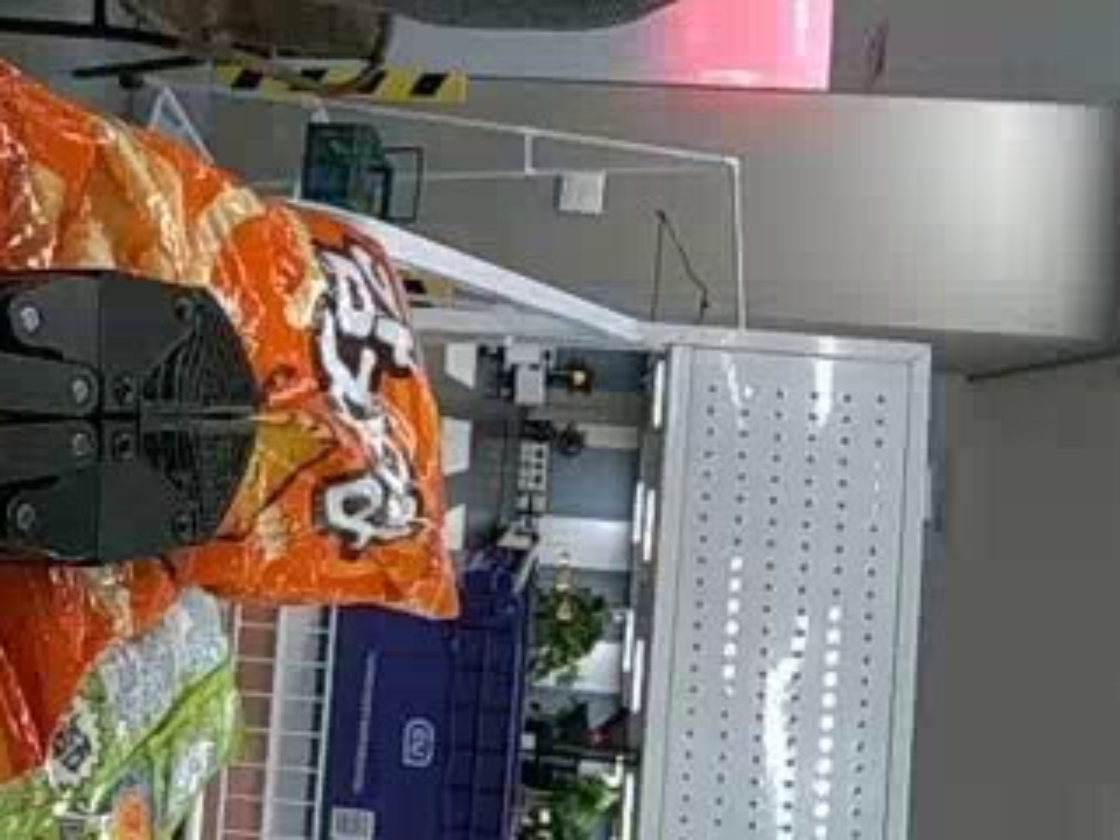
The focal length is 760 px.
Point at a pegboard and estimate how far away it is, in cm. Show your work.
Pixel: (792, 530)
Edges: (655, 591), (914, 607)
Apparent span = sqrt((914 - 655)^2 + (607 - 591)^2) = 259 px
True span ≈ 19.0 cm
Depth = focal length * true span / apparent span = 760 * 19.0 / 259 = 55.8 cm
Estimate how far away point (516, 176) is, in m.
2.26
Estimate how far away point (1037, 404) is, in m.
2.48
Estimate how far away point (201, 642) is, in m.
0.50
